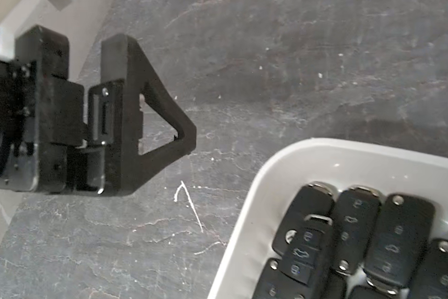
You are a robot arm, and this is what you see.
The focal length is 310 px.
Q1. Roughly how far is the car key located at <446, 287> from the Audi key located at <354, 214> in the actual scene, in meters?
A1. approx. 0.071 meters

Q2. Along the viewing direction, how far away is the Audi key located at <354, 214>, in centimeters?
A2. approx. 24.7 centimeters

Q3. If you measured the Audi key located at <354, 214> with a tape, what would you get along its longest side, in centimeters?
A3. approx. 6.8 centimeters

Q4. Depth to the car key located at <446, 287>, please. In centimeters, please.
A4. approx. 20.3 centimeters

